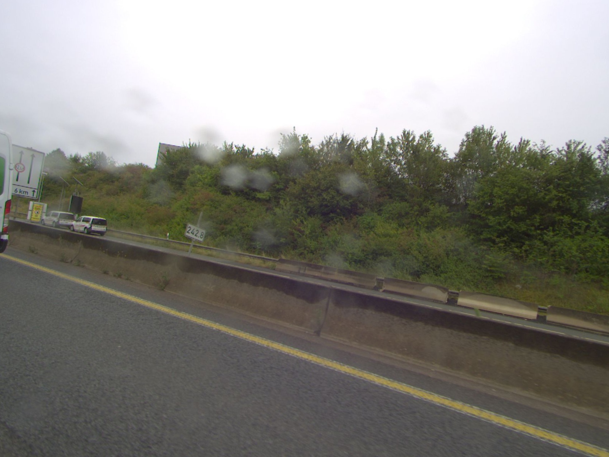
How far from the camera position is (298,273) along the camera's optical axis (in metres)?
27.1

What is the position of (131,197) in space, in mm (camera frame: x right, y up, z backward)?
(-25252, 4390, -56512)

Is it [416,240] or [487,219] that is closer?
[416,240]

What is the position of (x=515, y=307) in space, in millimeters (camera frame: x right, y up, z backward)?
(11320, -4085, -19534)

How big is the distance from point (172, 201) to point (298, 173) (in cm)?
1752

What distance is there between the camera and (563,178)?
26728 millimetres

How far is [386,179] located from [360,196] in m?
3.14

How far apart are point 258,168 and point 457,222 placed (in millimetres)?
22767

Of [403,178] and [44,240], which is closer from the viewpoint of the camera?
[44,240]

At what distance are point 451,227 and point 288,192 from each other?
54.7ft

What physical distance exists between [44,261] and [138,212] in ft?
136

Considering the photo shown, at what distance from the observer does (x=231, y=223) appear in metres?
38.8

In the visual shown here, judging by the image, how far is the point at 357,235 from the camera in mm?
33211

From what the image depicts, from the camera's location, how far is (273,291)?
6.86 m

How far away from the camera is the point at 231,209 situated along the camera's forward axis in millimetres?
40518

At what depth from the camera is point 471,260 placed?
1075 inches

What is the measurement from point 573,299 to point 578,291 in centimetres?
100

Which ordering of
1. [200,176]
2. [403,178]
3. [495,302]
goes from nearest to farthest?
[495,302], [403,178], [200,176]

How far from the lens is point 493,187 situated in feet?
94.5

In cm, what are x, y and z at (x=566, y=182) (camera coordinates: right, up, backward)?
(1826, 310, -2542)

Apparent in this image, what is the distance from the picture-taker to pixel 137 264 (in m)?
9.22

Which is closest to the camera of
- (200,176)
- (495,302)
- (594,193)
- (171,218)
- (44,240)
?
(44,240)

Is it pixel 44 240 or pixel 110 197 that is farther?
pixel 110 197
